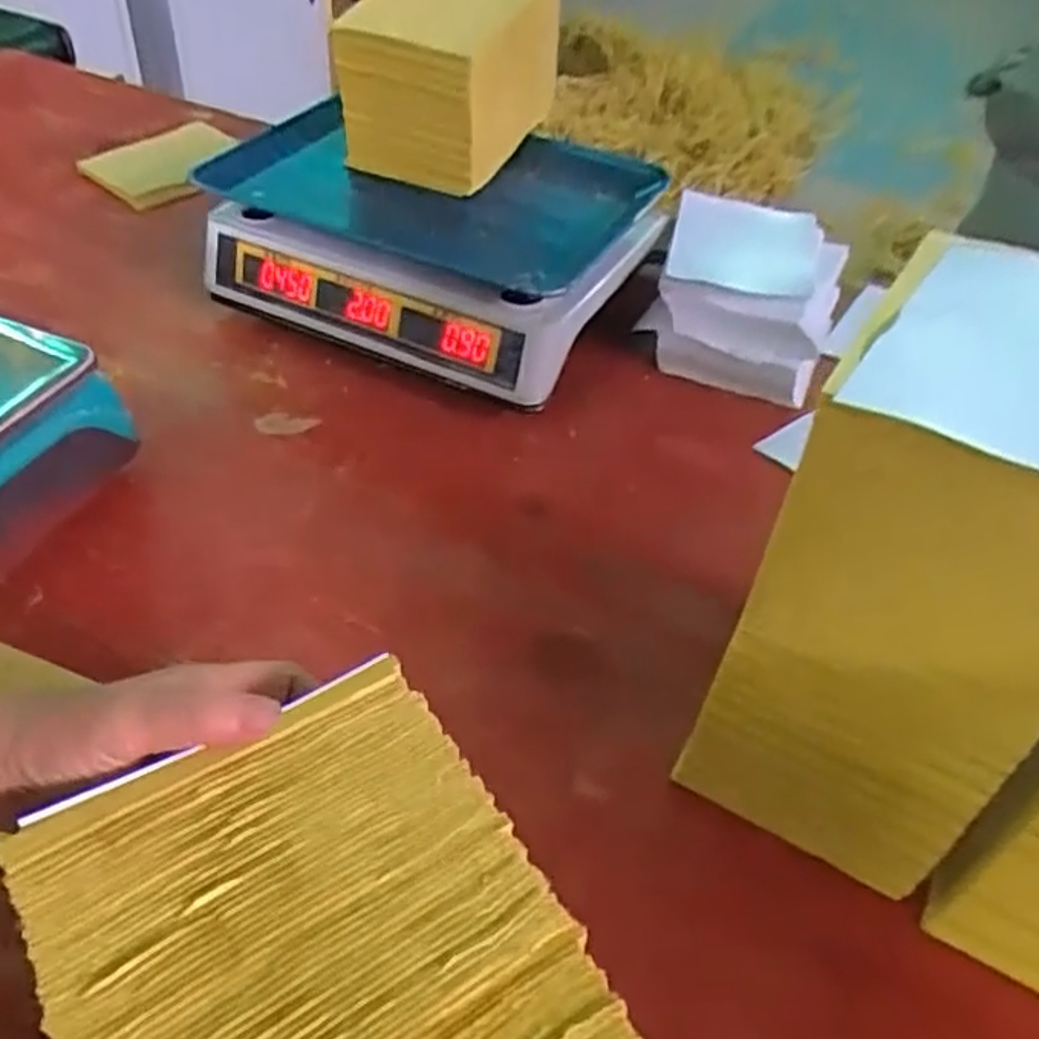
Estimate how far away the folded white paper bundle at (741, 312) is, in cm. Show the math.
Edges: (768, 206), (717, 388)
True span ~ 15.9 cm
Span in the image = sqrt((768 - 717)**2 + (388 - 206)**2) = 189 px
Focal length ~ 890 px
Depth = focal length * true span / span in the image = 890 * 15.9 / 189 = 74.9 cm
